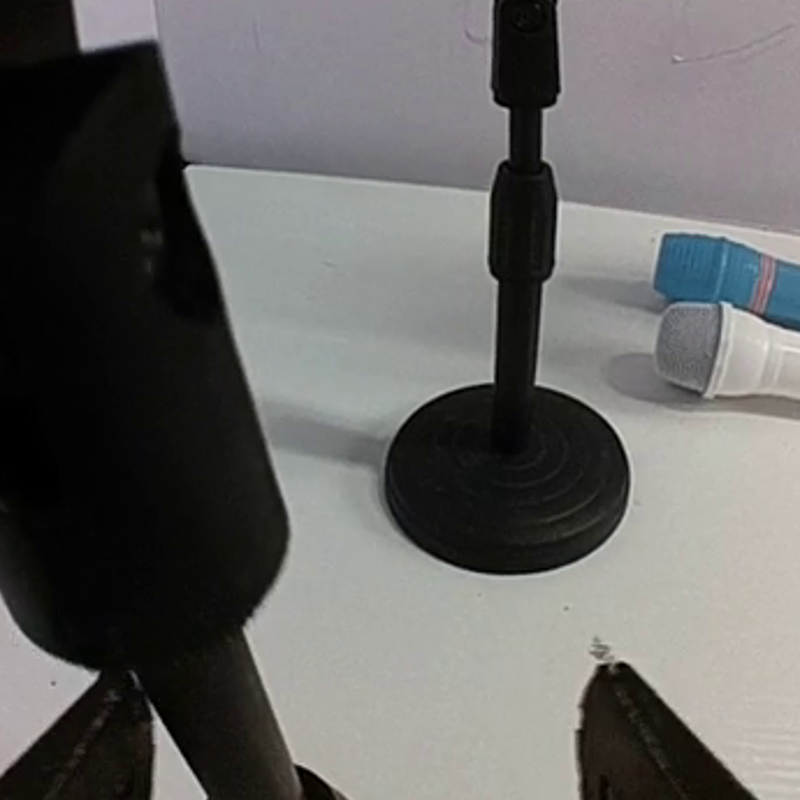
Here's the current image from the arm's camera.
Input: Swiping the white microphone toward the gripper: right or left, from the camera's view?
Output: Left
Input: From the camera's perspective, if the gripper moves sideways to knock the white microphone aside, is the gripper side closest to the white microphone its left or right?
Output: Right
